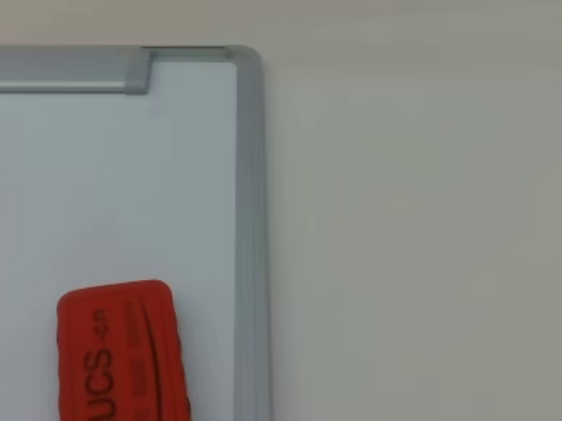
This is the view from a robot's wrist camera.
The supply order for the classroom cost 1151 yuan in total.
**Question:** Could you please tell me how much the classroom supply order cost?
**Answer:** 1151 yuan

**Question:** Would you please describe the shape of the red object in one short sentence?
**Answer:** It looks like a rectangular block with rounded corners.

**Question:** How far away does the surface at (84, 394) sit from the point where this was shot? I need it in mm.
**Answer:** I'd estimate 380 mm.

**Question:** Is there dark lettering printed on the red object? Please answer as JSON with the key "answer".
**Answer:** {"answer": "yes"}

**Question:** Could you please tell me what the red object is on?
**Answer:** A grey-framed white board

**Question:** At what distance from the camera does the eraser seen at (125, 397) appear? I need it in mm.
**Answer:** The eraser seen at (125, 397) sits about 380 mm away.

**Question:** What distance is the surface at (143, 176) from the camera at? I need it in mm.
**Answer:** About 502 mm from the camera.

